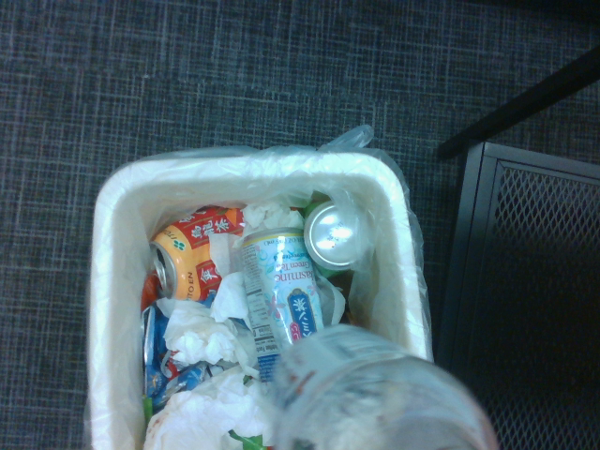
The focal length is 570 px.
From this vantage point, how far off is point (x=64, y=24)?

78.8 centimetres or so.

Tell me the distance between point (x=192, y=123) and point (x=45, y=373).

Estimated: 39.3 centimetres.

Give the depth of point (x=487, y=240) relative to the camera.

77.0 centimetres, roughly.

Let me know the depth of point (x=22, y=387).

It's 76.9 centimetres away.

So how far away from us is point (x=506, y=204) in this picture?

Estimated at 78.0 centimetres.

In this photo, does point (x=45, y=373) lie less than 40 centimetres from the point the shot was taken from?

no

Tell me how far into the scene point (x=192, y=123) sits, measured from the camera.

The depth is 79.7 centimetres.

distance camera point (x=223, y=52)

It's 80.0 centimetres away.

